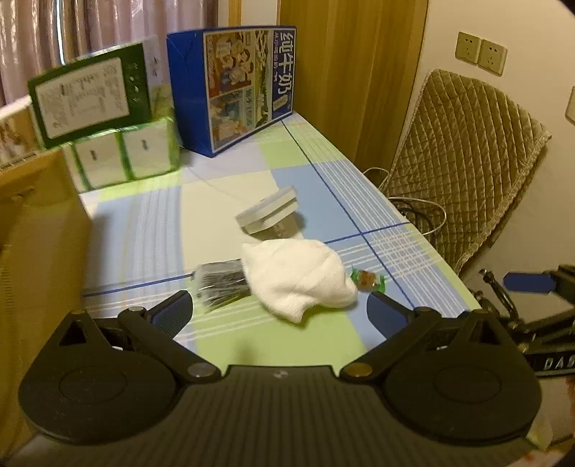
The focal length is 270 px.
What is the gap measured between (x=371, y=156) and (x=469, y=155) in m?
0.381

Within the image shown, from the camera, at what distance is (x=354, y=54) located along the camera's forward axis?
614 mm

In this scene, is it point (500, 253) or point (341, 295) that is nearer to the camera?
point (341, 295)

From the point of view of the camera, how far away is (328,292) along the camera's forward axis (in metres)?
0.230

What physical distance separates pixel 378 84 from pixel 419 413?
87.3cm

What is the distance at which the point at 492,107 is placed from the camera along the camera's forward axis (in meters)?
0.475

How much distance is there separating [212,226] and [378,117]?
72.1 centimetres

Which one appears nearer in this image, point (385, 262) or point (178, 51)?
point (385, 262)

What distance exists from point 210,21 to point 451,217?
1.353 meters

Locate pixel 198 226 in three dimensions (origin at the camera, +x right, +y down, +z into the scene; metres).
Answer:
(-0.105, -0.002, 0.336)

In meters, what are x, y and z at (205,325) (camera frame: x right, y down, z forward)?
(-0.073, 0.094, 0.240)

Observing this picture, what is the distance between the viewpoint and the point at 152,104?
35.8 centimetres

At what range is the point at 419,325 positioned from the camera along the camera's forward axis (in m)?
0.078

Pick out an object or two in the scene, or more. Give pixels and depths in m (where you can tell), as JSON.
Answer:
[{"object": "small green-wrapped snack", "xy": [368, 279], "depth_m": 0.272}, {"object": "green box", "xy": [90, 95], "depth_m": 0.285}, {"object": "brown cardboard box", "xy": [40, 223]}, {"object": "white folded towel", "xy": [298, 277], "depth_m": 0.228}, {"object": "large blue milk carton box", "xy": [234, 86], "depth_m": 0.420}]

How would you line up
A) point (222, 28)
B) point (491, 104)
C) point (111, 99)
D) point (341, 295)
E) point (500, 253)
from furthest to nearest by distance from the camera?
point (500, 253) > point (491, 104) > point (222, 28) > point (111, 99) > point (341, 295)

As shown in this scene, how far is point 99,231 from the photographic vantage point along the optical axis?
317mm

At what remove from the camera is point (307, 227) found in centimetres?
34.4

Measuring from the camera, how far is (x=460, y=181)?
2.046 ft
